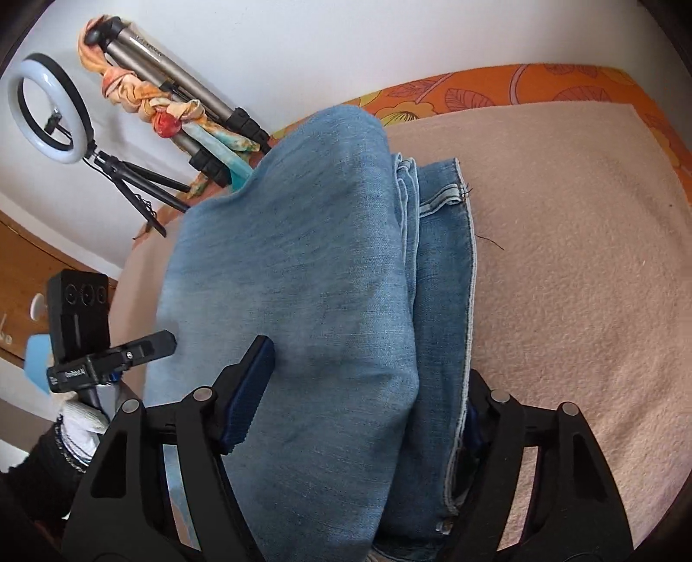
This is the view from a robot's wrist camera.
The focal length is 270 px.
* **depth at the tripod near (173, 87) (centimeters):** 20
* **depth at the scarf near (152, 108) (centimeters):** 18
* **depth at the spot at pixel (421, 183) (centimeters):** 13
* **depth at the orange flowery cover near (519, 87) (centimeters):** 16
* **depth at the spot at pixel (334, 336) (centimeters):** 10
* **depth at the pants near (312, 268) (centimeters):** 12
